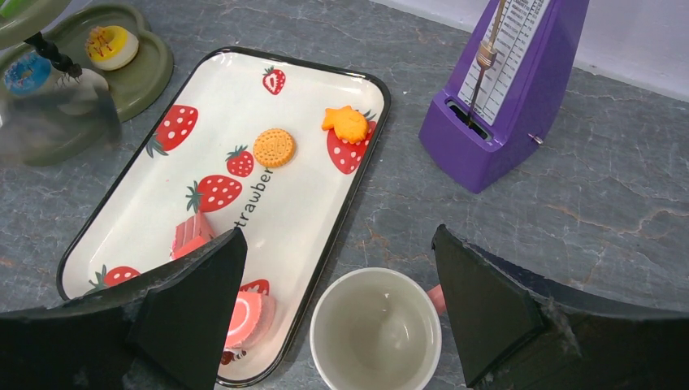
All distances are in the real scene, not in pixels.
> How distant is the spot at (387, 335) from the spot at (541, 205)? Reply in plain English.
Roughly 19.9 cm in a straight line.
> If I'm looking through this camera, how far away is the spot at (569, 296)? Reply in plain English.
The camera is 7.7 cm from the spot at (569, 296).
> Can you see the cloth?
No
